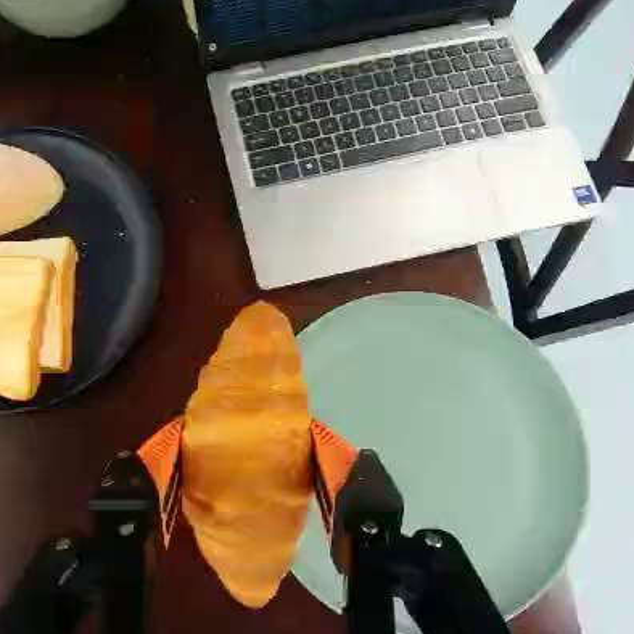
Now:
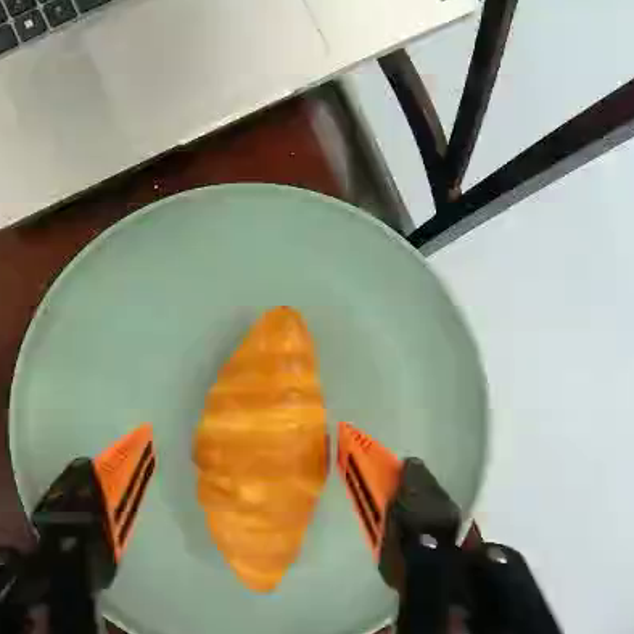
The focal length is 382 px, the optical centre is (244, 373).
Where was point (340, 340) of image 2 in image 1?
[488, 408]
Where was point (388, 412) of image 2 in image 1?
[517, 466]
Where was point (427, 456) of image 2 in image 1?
[542, 502]
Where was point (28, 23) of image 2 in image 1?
[308, 165]
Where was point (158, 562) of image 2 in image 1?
hidden
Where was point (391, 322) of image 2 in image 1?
[526, 403]
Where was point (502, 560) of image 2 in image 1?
on the gripper
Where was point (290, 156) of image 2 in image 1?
[462, 279]
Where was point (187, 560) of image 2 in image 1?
hidden
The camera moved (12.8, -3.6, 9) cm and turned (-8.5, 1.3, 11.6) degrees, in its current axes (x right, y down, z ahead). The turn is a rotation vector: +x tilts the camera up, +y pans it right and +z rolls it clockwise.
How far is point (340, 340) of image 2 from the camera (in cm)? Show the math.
Same point in image 1: (488, 408)
Lens distortion: small
Without the rotation = (488, 408) rotated by (8.5, -1.3, -11.6) degrees = (474, 303)
Shift in x = 474 - 340 = 134 px
Pixels from centre = 474 - 244 = 230 px
Depth = (focal length * move right - pixels from centre * move ahead) / shift = (382 * 12.8 - 230 * 9) / 134 = (4889.6 - 2070) / 134 = 2819.6 / 134 = 21.0 cm
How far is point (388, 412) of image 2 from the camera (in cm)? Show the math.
Same point in image 1: (517, 466)
Lens distortion: small
Without the rotation = (517, 466) rotated by (8.5, -1.3, -11.6) degrees = (508, 353)
Shift in x = 508 - 388 = 120 px
Pixels from centre = 508 - 244 = 264 px
Depth = (focal length * move right - pixels from centre * move ahead) / shift = (382 * 12.8 - 264 * 9) / 120 = (4889.6 - 2376) / 120 = 2513.6 / 120 = 20.9 cm
